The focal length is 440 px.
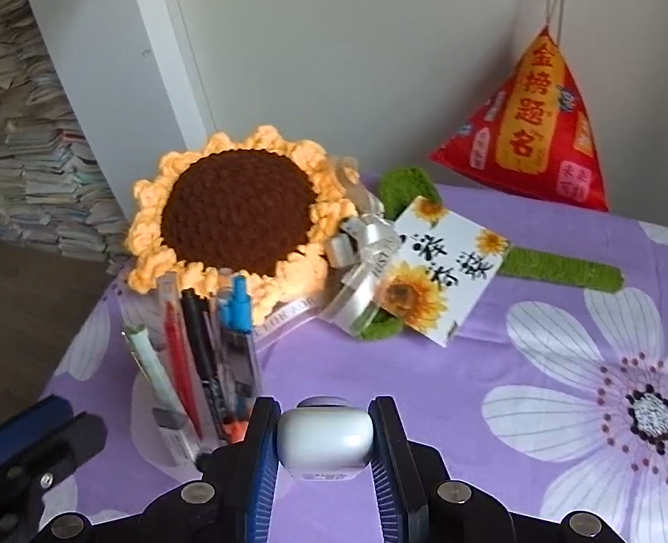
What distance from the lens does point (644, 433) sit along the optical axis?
0.240 metres

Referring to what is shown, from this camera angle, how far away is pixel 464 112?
22.33 inches

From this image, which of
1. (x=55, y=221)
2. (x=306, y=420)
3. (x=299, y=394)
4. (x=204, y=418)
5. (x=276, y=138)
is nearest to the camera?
(x=306, y=420)

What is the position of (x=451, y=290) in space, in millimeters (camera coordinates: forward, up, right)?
(312, -13, 85)

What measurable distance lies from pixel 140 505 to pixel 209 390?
0.120 metres

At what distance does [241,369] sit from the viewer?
200mm

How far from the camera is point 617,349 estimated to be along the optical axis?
0.937 ft

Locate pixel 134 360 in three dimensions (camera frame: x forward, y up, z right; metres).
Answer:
(0.329, -0.072, -0.164)

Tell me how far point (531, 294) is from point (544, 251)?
1.99 inches

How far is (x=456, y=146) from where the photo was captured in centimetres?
49.0

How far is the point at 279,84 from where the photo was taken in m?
0.613

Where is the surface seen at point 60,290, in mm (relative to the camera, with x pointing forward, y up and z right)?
(1142, -48, -825)

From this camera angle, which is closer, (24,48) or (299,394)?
(299,394)

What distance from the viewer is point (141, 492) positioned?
252 millimetres

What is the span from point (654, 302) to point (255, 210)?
0.347 meters

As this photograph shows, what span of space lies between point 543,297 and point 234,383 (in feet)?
0.828

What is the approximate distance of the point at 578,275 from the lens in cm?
31.9

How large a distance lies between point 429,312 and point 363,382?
0.221ft

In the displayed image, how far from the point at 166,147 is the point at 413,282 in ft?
1.796

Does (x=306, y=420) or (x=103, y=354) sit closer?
(x=306, y=420)

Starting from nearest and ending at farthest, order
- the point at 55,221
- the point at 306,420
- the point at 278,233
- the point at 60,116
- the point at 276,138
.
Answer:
the point at 306,420, the point at 278,233, the point at 276,138, the point at 60,116, the point at 55,221

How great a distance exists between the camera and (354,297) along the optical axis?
0.964 feet

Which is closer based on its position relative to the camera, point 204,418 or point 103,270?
point 204,418
